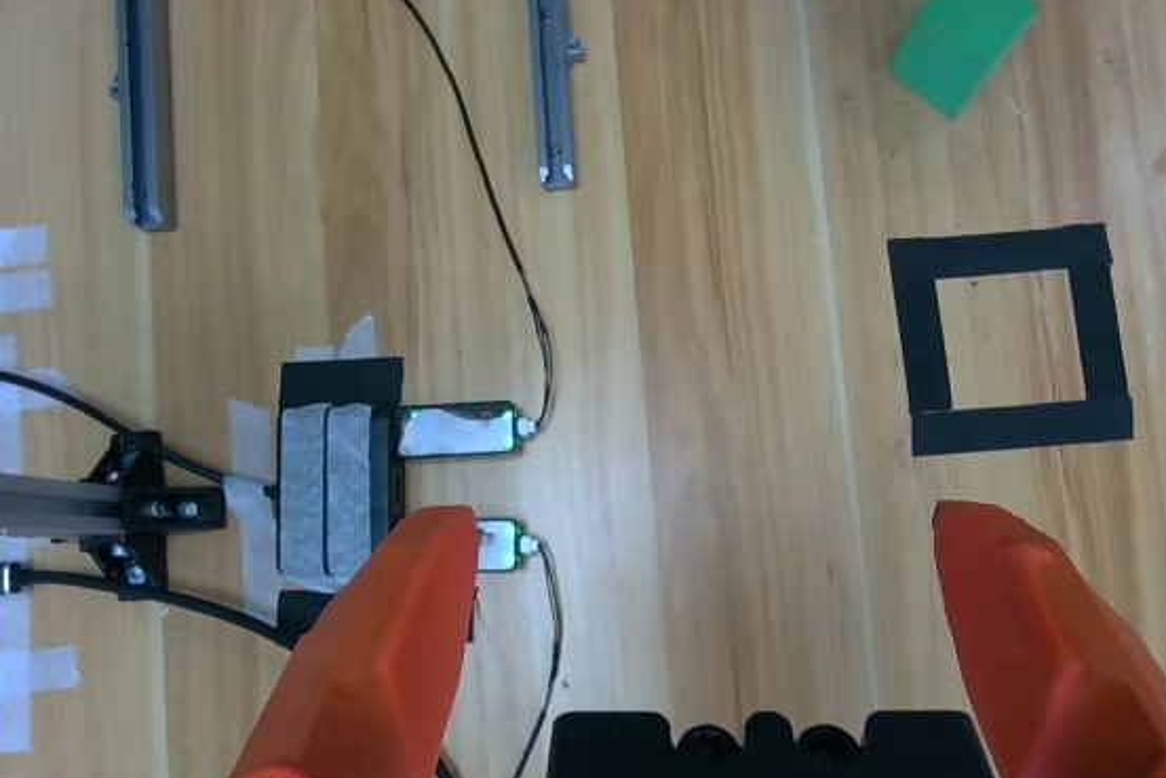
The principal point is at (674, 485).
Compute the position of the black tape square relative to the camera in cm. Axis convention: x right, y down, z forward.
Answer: (15.0, -10.8, 38.3)
